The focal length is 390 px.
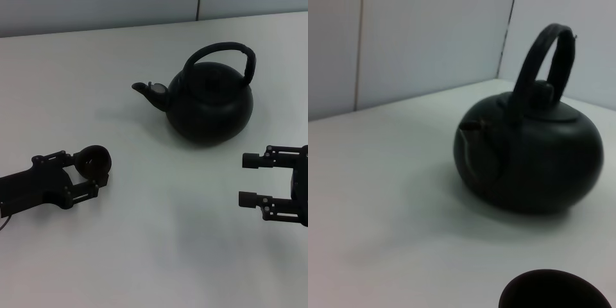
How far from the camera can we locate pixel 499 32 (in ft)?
2.562

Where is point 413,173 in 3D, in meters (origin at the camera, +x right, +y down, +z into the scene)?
(-0.048, 0.019, 0.381)

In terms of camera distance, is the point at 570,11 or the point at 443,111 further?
the point at 570,11

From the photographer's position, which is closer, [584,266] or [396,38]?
[584,266]

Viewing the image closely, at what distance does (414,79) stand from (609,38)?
0.371 meters

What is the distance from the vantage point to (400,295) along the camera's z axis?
0.775 ft

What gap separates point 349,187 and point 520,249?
15.3 centimetres

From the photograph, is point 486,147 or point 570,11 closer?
point 486,147

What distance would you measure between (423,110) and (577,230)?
304 mm

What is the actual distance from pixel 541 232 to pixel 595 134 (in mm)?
96

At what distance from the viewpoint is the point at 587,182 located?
0.330m

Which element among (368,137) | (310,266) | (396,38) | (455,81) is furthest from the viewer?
(455,81)

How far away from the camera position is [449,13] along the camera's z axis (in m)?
0.611

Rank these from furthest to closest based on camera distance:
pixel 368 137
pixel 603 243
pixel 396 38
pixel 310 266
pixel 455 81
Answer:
pixel 455 81, pixel 396 38, pixel 368 137, pixel 603 243, pixel 310 266

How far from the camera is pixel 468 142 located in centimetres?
28.5

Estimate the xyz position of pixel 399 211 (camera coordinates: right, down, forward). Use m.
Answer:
(-0.050, 0.047, 0.317)

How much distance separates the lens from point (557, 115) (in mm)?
326

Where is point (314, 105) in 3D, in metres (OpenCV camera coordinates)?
(-0.172, -0.057, 0.455)

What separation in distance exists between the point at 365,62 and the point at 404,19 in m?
0.085

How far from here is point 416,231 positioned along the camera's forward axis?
0.296m

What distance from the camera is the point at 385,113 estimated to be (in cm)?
52.5

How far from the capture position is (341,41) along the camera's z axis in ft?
1.484

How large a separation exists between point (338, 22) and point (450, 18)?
224 mm
